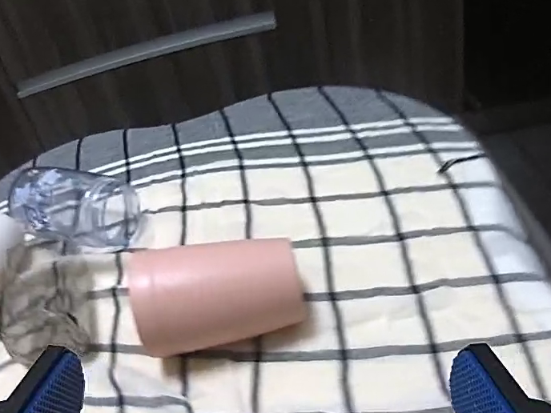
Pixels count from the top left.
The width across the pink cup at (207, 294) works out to 65 mm.
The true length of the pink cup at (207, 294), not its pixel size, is 104 mm.
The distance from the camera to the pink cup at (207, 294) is 299 mm.
